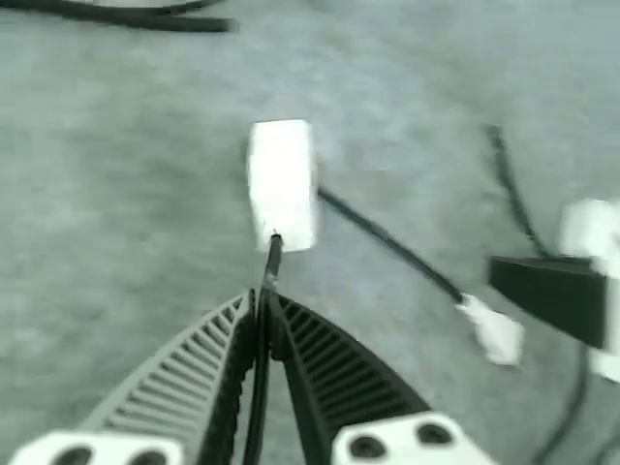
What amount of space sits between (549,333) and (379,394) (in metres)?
0.21

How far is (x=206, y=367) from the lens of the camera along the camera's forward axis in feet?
0.31

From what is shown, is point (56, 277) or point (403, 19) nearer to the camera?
point (56, 277)

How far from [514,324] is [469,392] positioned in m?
0.04

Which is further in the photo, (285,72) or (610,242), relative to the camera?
(610,242)

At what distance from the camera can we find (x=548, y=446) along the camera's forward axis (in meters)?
0.23

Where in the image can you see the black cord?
(270,266)

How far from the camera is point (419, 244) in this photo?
0.23 meters

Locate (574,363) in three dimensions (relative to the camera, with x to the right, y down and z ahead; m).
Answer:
(0.157, 0.077, 0.259)

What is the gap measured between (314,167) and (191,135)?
5.8 cm

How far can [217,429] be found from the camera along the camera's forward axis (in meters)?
0.08

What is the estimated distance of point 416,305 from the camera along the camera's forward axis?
0.694ft

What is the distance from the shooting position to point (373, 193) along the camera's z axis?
220mm

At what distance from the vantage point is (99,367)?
0.14 m

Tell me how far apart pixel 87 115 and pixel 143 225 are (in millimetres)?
46

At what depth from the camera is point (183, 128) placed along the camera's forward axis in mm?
179

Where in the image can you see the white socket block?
[282,185]

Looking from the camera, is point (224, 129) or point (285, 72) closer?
point (224, 129)

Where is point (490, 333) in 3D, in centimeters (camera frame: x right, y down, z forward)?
(9.2, 5.1, 22.3)
